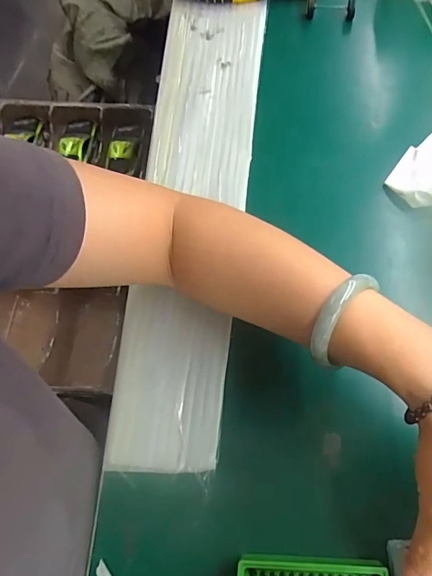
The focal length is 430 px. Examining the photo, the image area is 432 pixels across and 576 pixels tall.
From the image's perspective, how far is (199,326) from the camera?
322mm

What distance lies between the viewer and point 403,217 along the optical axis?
356 mm

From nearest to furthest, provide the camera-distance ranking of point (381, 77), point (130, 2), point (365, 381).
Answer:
1. point (365, 381)
2. point (381, 77)
3. point (130, 2)

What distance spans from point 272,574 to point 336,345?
150mm

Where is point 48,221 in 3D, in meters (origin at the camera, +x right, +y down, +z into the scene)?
(-0.081, -0.034, 0.239)

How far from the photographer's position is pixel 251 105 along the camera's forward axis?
1.379ft

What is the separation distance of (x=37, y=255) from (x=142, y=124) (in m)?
0.54

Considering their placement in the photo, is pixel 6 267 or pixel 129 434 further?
pixel 129 434

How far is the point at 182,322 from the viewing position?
1.064ft

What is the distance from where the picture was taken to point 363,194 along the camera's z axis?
37.6 cm

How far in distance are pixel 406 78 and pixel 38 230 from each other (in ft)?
1.29

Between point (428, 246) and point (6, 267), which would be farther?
point (428, 246)

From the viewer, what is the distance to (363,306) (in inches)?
9.22

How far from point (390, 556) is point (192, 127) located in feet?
1.29

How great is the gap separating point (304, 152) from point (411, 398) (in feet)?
0.98

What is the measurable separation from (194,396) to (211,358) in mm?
30

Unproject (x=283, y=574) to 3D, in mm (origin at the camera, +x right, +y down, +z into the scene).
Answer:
(45, 178, 258)

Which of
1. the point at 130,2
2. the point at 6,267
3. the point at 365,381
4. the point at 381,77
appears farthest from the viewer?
the point at 130,2

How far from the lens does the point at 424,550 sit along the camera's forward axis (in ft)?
0.70

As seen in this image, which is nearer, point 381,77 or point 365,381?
point 365,381

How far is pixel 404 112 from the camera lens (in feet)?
1.33

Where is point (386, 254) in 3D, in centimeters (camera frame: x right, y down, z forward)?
(14.7, -2.8, 34.0)

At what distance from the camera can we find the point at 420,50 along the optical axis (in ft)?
1.42
